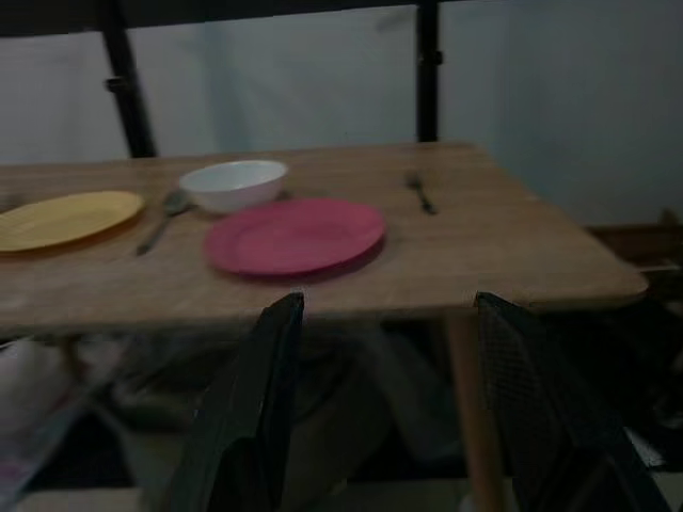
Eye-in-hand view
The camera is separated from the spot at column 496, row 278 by 39.4 centimetres.
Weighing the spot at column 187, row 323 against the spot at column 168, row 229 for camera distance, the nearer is the spot at column 187, row 323.
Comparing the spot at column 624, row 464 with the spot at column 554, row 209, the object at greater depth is the spot at column 554, row 209.
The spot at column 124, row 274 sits 46.3 centimetres from the camera.
